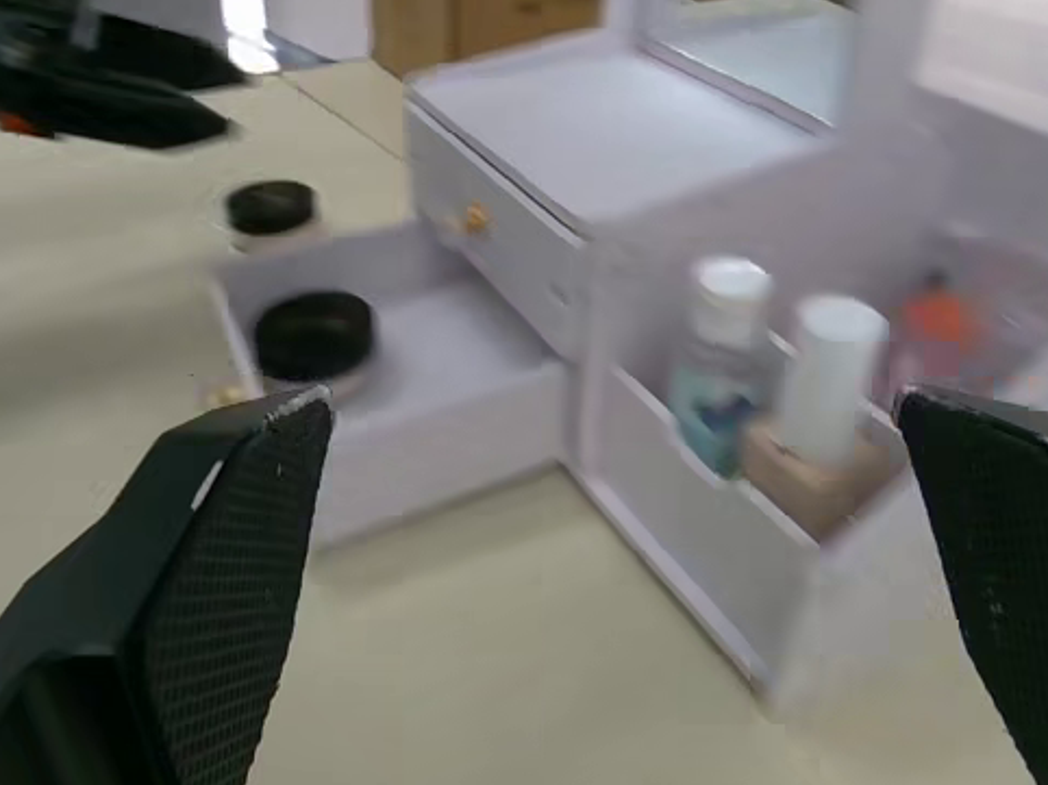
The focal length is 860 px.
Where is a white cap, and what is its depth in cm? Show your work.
Position in the image: (731, 298)
Opposite edges: (729, 346), (735, 257)
Size in the image = √((735 − 729)² + (346 − 257)²) = 89 px
Actual size ≈ 2.8 cm
Distance from the camera = focal length × actual size / size in the image = 860 × 2.8 / 89 = 27.1 cm
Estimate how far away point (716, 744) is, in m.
0.25
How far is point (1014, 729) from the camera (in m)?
0.08
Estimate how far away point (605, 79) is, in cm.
38.6
